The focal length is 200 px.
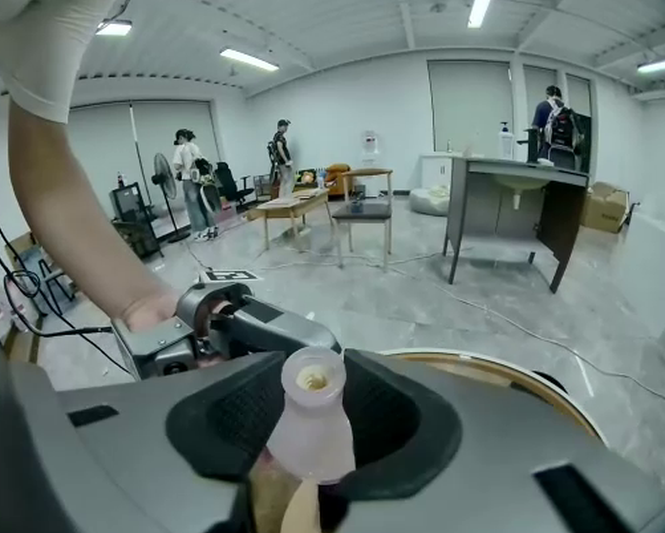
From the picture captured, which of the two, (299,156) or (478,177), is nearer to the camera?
(478,177)

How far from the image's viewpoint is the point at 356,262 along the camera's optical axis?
64.12 inches

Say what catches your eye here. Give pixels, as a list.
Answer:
- small container (309,427)

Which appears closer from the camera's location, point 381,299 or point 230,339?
point 230,339

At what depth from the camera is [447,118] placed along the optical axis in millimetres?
2934

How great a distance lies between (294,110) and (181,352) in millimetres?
5122

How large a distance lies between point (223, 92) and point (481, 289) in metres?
5.730

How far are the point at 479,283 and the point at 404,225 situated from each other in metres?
1.290

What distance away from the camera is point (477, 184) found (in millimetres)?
1229

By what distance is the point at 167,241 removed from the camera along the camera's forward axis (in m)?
2.847

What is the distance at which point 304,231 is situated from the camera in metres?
2.366

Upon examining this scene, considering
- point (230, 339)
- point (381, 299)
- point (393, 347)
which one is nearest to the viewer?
point (230, 339)

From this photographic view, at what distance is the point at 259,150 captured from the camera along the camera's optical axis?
4461 millimetres

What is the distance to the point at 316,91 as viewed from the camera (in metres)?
3.371

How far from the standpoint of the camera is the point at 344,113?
3461 millimetres

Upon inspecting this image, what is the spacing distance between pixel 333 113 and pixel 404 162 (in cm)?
177.5

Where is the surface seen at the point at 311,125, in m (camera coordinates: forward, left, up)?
(3.793, 0.419, 3.072)

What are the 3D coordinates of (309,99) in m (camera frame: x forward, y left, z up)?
(3.502, 0.422, 3.591)
